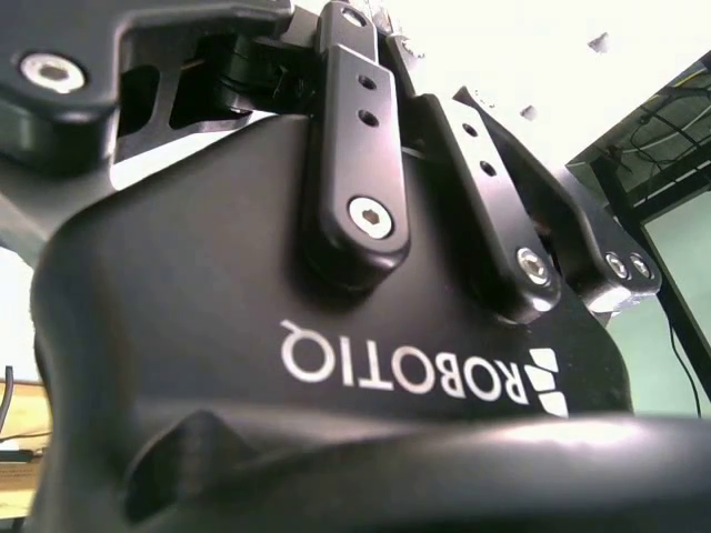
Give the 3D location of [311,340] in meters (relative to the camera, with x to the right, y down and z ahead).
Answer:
(-0.006, 0.011, 0.066)

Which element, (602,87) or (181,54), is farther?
(602,87)

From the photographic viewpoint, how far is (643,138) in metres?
1.18

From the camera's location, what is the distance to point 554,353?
0.09m

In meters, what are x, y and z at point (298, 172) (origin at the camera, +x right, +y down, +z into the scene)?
(-0.011, -0.018, 0.086)

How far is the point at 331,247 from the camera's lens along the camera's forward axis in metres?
0.07

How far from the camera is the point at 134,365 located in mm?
54

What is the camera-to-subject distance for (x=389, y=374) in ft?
0.22

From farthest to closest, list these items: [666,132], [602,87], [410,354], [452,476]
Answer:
[666,132], [602,87], [410,354], [452,476]

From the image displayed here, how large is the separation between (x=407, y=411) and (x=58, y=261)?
54 millimetres

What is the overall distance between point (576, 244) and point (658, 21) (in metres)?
0.11

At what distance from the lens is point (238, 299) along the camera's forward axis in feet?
0.21

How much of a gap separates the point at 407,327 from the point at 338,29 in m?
0.09

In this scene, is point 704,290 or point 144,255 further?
point 704,290

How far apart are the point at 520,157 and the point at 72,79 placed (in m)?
0.11

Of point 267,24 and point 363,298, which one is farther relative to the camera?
point 267,24

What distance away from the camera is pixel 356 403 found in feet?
0.21

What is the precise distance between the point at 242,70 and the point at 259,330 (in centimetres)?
8.8

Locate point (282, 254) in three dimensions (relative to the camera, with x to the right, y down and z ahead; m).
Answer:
(-0.012, -0.002, 0.073)

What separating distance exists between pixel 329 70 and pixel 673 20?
0.467 feet

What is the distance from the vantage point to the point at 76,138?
0.07m

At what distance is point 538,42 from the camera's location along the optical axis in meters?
0.17

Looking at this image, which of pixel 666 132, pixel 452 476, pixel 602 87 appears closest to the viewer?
pixel 452 476
